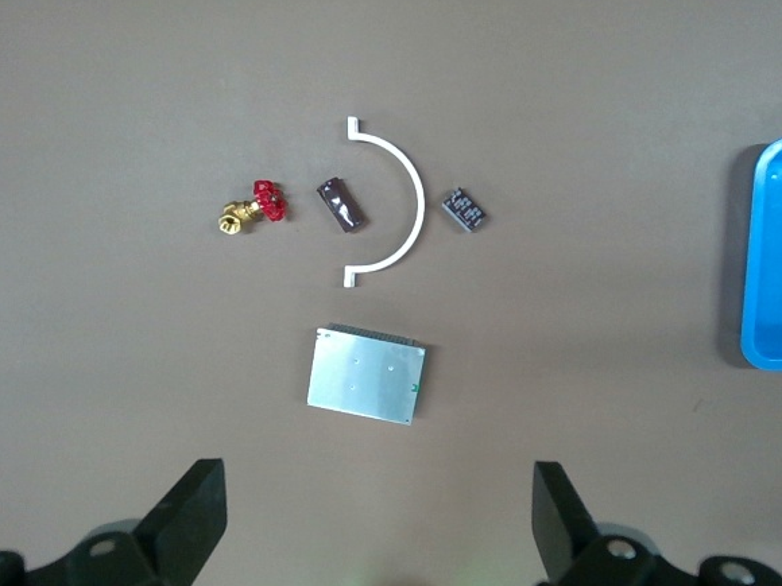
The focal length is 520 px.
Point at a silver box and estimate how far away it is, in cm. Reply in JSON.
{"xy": [367, 373], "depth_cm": 62.5}
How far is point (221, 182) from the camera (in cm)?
63.7
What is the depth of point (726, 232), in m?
0.61
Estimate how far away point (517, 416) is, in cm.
66.1
